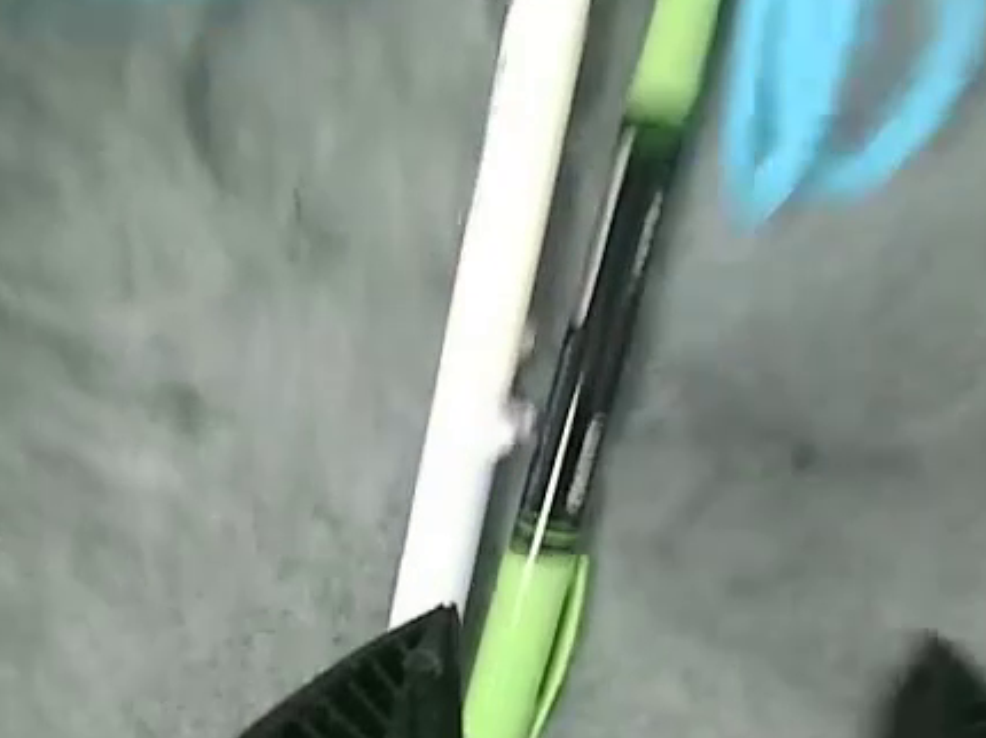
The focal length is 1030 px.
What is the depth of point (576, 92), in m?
0.170
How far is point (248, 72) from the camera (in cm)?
16.8
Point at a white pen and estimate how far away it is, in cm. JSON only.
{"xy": [496, 319], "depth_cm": 16.8}
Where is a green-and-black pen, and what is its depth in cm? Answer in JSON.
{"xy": [585, 448], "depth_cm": 17.7}
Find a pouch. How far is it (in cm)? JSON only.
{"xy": [844, 46], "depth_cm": 16.8}
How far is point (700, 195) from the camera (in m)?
0.174
